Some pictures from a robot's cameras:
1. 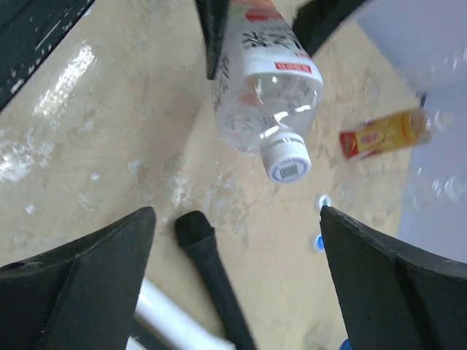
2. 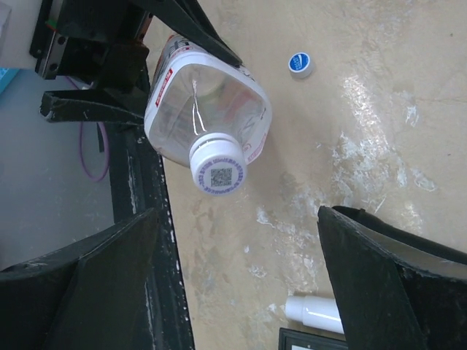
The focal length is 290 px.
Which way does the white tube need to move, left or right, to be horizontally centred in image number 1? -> right
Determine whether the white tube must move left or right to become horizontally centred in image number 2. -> left
